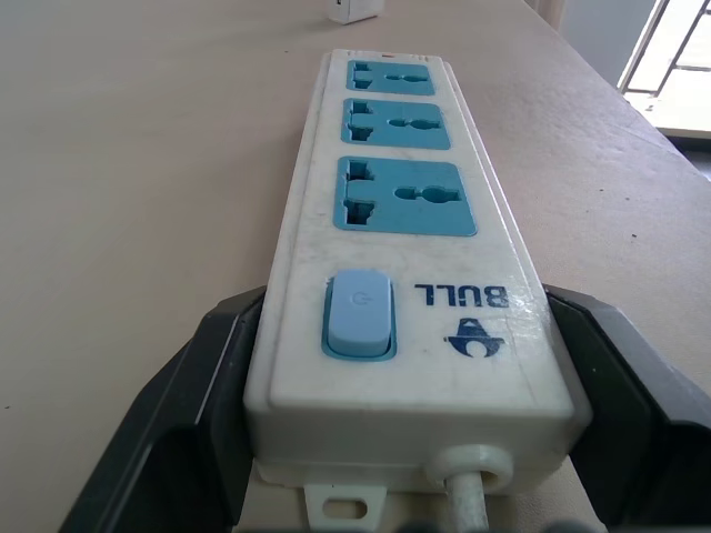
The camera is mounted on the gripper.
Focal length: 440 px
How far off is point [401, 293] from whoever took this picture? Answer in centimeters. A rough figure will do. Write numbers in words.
Eight centimetres.
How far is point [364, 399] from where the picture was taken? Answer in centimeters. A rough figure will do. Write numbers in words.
Seven centimetres.
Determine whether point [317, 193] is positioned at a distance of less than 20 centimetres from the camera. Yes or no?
Yes.
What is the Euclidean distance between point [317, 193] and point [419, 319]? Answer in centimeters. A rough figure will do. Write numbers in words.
Five centimetres.
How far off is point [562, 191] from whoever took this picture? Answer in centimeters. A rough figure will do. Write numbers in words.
Seventeen centimetres.
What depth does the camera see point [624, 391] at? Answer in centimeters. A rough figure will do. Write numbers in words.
Six centimetres.
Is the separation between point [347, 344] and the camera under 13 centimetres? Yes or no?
Yes.
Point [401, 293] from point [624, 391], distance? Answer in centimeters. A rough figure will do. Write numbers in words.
Four centimetres.
